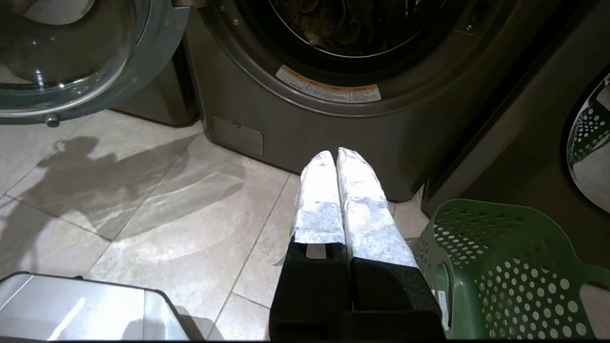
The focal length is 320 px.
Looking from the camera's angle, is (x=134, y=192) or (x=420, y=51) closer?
(x=420, y=51)

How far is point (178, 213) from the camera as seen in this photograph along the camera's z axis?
2.970ft

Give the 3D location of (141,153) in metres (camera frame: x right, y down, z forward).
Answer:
(-0.525, -0.058, 1.017)

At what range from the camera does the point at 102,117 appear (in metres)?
1.084

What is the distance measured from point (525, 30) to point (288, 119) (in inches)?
20.33

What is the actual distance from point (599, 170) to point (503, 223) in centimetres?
20.2

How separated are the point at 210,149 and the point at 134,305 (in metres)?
0.608

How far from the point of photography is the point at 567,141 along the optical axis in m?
0.565

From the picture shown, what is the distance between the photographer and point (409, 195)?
937mm

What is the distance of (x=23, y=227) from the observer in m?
0.840

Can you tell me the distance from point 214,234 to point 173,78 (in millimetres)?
460

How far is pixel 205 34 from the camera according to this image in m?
0.697

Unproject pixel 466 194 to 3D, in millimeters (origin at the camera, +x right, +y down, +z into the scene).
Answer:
(419, 61, 815)

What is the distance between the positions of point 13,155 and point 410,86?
1.158 metres

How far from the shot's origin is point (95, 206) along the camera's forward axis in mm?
895

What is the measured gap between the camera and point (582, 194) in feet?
2.161

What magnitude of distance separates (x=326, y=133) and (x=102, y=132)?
0.768 m

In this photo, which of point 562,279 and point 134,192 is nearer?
point 562,279

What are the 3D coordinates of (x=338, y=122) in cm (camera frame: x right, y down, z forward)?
(8.0, -11.6, 75.7)

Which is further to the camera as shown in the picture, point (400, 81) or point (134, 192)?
point (134, 192)

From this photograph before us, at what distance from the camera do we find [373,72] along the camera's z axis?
706mm
